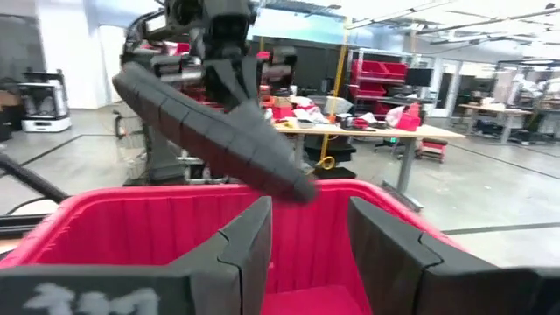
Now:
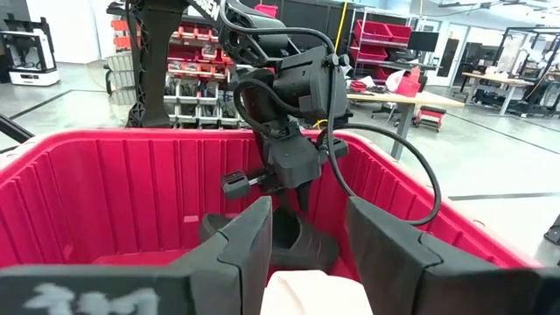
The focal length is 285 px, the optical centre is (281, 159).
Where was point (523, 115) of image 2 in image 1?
[525, 142]
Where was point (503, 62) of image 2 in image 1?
[498, 93]
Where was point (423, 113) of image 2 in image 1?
[425, 145]
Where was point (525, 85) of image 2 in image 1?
[522, 114]
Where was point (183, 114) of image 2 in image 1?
[190, 156]
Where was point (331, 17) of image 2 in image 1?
[329, 58]
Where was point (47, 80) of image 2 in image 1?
[59, 126]
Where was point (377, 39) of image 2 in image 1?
[374, 77]
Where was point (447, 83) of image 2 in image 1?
[446, 114]
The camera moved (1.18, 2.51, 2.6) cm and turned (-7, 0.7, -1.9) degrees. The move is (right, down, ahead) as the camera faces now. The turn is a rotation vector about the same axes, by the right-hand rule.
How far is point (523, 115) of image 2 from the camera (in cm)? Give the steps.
Match in image 1: (525, 142)
Lens distortion: small
With the camera's turn undone = (525, 142) rotated by (7, -0.7, 1.9) degrees = (523, 115)
Shift in x = 523 − 523 = 0 px, too small to triangulate
Depth ≈ 554.6 cm
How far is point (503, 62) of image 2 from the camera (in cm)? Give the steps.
Match in image 1: (498, 93)
Lens distortion: small
With the camera's turn undone = (498, 93) rotated by (7, -0.7, 1.9) degrees = (503, 63)
Shift in y = 63 − 62 = 1 px, too small to triangulate
Depth ≈ 542.7 cm
